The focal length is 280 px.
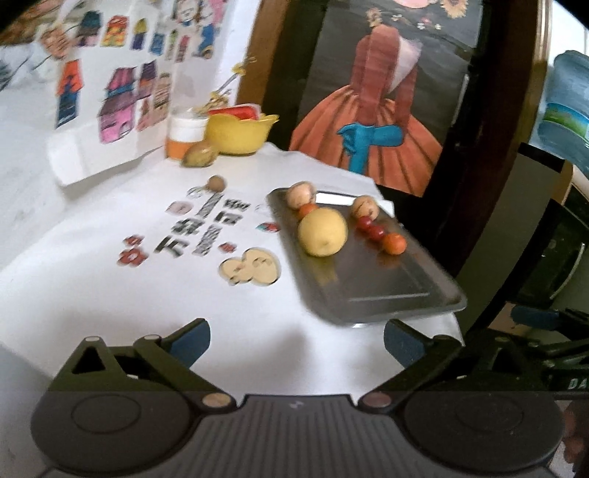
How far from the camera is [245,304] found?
0.763 ft

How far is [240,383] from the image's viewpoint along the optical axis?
0.168m

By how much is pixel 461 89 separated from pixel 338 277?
1.050 metres

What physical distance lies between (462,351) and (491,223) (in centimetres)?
92.7

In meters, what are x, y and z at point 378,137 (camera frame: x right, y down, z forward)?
(0.308, -0.448, 0.935)

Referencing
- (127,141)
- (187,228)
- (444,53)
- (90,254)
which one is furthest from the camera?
(444,53)

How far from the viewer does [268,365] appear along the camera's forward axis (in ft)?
0.612

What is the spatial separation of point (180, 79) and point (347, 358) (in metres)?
0.584

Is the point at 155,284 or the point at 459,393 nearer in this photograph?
the point at 459,393

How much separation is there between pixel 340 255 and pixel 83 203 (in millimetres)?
355

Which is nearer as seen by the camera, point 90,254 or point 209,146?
point 90,254

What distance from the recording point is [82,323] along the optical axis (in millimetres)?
160

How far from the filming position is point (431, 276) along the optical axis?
33.5 centimetres

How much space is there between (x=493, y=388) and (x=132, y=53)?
0.471m

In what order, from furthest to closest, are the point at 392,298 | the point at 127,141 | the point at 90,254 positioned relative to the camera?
1. the point at 127,141
2. the point at 392,298
3. the point at 90,254

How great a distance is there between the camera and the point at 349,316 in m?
0.235

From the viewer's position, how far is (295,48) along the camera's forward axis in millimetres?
750

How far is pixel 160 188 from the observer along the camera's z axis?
381mm

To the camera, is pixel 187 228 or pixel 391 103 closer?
pixel 187 228

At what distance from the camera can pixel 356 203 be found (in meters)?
0.436

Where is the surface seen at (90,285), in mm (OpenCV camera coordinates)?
(-184, 27, 191)

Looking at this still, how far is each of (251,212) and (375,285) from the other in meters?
0.200

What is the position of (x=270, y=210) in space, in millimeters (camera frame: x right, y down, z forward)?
(-40, -68, 402)
